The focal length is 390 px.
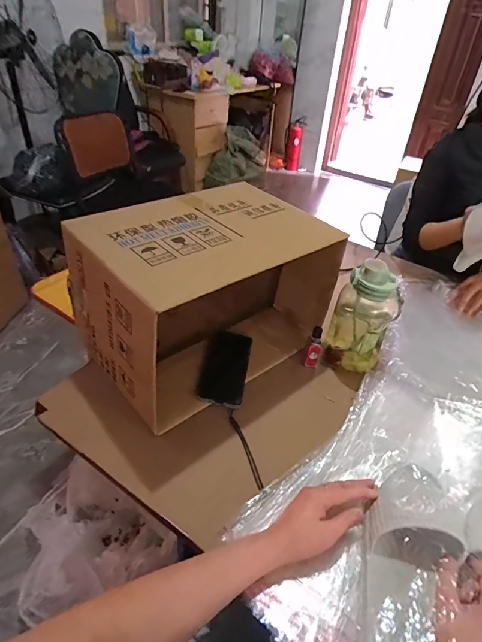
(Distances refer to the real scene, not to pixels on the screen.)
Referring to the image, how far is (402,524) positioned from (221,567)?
21.7 centimetres

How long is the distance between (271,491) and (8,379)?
4.746 feet

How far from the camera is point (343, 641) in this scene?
1.388 ft

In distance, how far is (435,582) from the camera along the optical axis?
0.407 m

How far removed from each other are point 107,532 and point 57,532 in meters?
0.126

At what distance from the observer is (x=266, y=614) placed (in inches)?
17.35

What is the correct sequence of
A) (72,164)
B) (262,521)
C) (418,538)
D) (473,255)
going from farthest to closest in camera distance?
1. (72,164)
2. (473,255)
3. (262,521)
4. (418,538)

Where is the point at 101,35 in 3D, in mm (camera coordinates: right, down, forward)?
(-814, -1671, 2303)

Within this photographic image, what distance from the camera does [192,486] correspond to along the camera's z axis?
1.878 feet

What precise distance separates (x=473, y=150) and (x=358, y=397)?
0.803m

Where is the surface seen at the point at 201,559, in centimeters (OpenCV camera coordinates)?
(-4.6, 27.3, 45.2)

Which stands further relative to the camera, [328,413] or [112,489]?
[112,489]

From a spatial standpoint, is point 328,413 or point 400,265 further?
point 400,265

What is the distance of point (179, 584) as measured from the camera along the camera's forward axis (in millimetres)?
425

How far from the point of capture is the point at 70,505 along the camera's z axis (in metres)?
1.136

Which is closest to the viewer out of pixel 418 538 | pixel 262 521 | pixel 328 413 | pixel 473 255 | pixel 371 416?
pixel 418 538

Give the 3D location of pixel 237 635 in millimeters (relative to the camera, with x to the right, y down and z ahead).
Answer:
(-5, 427, 535)

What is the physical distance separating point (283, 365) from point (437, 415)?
27.1cm

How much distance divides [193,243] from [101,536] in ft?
2.944

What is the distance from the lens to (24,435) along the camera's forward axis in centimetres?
136.0

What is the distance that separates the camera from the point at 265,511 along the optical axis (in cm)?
52.8

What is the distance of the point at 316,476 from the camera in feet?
1.855
